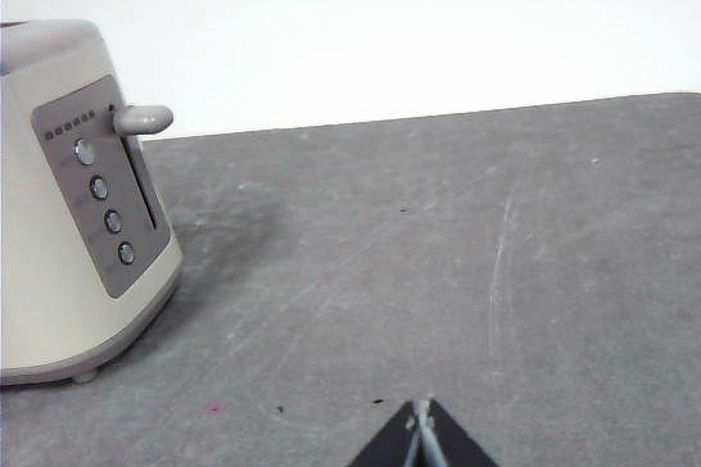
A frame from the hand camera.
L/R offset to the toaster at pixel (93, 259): 7.1 in to the left.
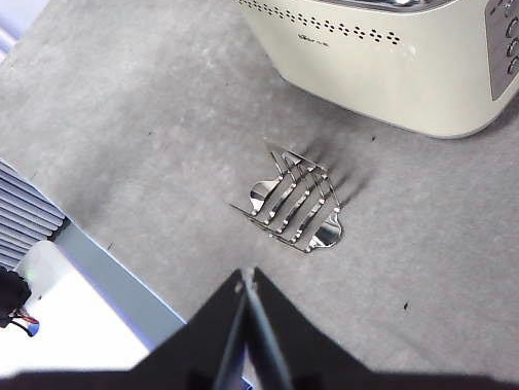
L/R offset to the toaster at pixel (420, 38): 4.4 in to the right.
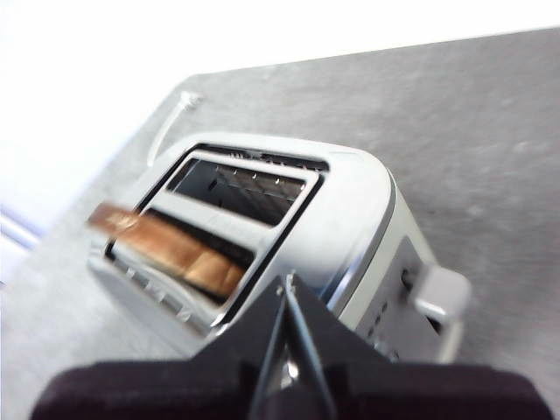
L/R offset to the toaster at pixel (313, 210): 0.5 in to the right.
